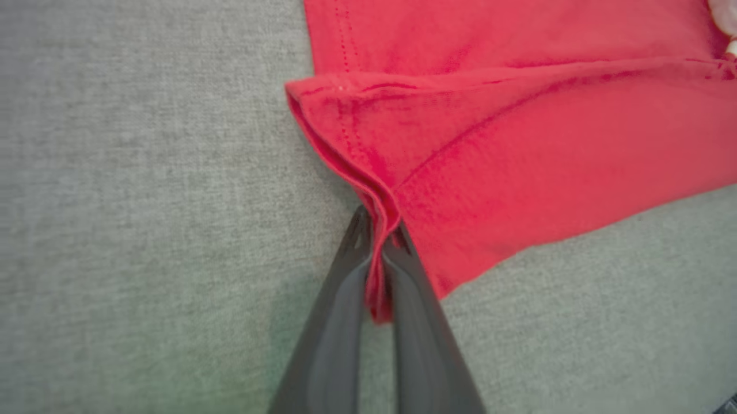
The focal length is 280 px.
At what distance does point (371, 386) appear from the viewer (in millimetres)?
86

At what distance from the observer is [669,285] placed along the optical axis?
0.118 metres

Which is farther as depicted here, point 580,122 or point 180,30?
point 580,122

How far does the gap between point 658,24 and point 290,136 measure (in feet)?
0.691

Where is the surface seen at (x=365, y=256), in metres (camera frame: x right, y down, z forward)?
(-0.001, 0.016, 0.078)

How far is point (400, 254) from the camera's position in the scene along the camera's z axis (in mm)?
79

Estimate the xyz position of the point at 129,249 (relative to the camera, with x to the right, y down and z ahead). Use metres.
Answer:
(-0.068, 0.014, 0.078)

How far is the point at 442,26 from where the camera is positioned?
4.66 inches

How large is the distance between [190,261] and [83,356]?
0.119ft

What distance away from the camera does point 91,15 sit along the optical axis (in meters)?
0.089

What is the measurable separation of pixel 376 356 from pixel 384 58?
0.350ft

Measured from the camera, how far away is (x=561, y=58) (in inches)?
5.01

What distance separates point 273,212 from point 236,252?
0.052ft

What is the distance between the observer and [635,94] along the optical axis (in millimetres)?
136

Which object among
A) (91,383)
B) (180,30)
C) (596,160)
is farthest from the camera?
(596,160)

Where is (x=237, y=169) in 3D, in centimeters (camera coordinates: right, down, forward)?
(-4.1, -0.9, 8.8)

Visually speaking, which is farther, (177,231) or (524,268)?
(524,268)

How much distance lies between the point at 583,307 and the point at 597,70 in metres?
0.108

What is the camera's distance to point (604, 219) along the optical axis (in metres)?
0.118

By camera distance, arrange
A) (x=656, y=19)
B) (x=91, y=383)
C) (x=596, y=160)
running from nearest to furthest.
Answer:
(x=91, y=383)
(x=596, y=160)
(x=656, y=19)

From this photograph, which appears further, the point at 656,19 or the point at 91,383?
the point at 656,19

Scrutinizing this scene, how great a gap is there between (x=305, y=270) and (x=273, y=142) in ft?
0.140

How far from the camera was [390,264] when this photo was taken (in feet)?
0.249
